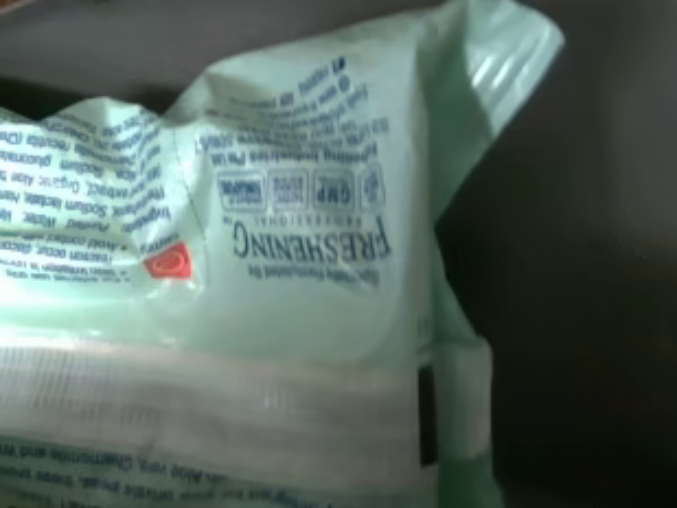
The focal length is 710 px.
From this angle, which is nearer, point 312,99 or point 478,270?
point 312,99

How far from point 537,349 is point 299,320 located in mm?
51

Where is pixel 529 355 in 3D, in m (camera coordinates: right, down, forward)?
(0.032, 0.017, 0.121)

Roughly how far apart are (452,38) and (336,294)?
0.122 ft

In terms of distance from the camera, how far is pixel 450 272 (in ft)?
0.41

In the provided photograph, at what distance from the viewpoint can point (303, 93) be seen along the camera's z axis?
9.4cm

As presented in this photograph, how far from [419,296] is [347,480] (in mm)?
24

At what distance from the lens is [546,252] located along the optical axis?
12.1 centimetres

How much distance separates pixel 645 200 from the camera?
0.390 feet

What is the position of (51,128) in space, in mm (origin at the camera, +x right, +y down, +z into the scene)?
(-41, -18, 100)

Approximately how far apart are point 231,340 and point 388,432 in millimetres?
22

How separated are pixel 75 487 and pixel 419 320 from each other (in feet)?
0.16

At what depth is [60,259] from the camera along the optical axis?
0.09 meters

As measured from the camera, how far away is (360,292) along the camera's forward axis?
0.09 metres

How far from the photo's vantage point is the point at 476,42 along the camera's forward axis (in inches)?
3.74

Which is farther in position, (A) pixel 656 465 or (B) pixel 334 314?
(A) pixel 656 465

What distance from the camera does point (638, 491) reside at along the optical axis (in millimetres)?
117

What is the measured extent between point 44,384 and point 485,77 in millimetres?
70

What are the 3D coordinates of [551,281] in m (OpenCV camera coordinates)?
(0.035, 0.005, 0.121)

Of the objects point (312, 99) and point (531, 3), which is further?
point (531, 3)

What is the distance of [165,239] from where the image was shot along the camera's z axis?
0.09m
